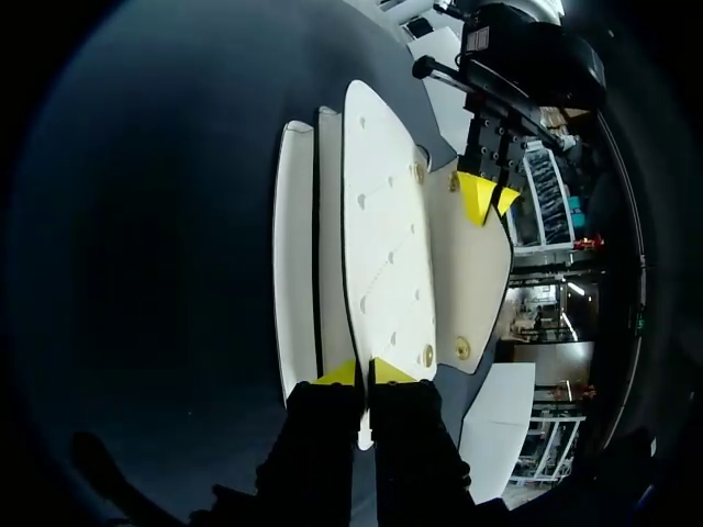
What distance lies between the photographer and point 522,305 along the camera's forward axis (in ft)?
10.480

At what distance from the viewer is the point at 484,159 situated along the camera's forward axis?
13.3 cm

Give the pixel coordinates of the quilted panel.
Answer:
[386, 231]

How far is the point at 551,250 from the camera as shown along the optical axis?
1.760m

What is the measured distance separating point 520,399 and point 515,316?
11.984 ft

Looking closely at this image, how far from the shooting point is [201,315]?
0.313 ft

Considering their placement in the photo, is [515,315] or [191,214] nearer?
[191,214]

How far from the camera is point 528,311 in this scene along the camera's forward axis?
310.7 cm

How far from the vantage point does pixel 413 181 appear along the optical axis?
16.9 cm

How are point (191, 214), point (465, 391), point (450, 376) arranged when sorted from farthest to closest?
point (465, 391)
point (450, 376)
point (191, 214)

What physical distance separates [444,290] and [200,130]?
21.4 centimetres

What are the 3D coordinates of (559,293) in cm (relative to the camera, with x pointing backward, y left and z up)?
(-274.1, -312.9, -33.2)

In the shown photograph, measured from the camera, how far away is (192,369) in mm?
87

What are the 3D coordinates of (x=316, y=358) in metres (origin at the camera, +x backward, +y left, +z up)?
(-0.139, 0.030, -0.055)

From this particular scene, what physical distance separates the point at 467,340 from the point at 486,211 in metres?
0.103

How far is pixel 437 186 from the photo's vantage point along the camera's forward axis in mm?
190

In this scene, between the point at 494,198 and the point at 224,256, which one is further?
the point at 494,198

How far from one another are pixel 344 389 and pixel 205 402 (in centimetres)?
8.0
